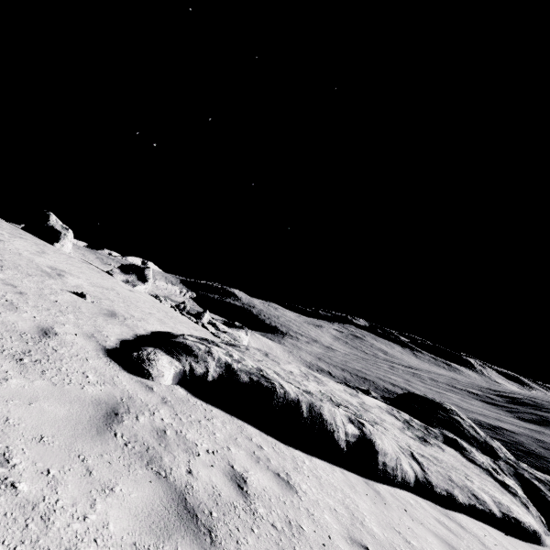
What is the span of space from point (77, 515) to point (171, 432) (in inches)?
78.8

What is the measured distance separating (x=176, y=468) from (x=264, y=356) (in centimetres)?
1221

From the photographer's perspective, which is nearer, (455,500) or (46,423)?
(46,423)

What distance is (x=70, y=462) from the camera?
2.76 m

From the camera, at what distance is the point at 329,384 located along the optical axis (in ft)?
51.2

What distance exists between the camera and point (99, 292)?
434 inches

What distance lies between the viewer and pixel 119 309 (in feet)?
33.4

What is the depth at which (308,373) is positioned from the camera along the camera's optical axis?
637 inches

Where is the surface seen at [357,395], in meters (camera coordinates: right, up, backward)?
(4.55, -6.79, -16.24)

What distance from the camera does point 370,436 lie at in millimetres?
7645

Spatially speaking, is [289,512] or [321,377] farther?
[321,377]

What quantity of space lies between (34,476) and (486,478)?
16057 mm

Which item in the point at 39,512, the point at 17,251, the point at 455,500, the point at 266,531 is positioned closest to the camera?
the point at 39,512

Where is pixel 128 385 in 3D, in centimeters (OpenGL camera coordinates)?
(-251, -192, -493)

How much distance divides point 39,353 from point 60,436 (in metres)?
1.94

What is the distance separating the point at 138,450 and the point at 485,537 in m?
9.18

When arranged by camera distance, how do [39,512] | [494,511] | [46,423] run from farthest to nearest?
1. [494,511]
2. [46,423]
3. [39,512]

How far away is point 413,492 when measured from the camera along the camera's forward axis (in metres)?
7.92

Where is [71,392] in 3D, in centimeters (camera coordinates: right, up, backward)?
(-273, -160, -383)

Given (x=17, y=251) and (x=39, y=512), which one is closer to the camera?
(x=39, y=512)

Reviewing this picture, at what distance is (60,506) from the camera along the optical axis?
2.30m

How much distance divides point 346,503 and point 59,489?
4625 millimetres

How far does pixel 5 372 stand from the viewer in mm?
3498
